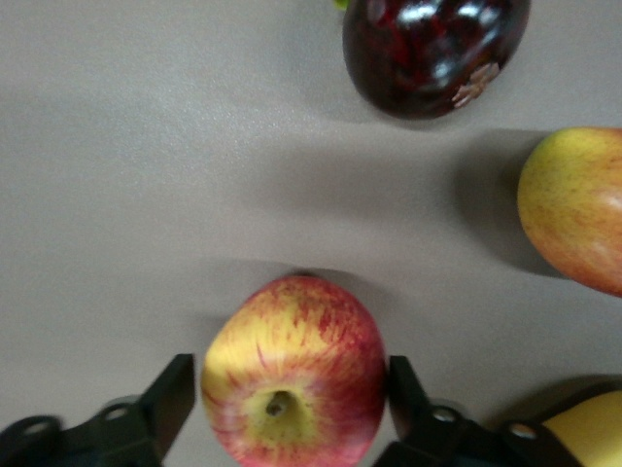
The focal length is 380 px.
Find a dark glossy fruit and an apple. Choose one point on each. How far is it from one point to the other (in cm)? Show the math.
Dark glossy fruit: at (431, 51), depth: about 11.7 cm
Apple: at (294, 372), depth: about 12.7 cm
Offset in the image plane: about 11.2 cm
Depth offset = 12.7 - 11.7 = 1.0 cm
Total distance = sqrt(offset in the image plane^2 + depth offset^2) = sqrt(11.2^2 + 1.0^2) = 11.2 cm
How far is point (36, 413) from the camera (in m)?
0.213
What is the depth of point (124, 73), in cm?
17.2
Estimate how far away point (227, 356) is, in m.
0.131
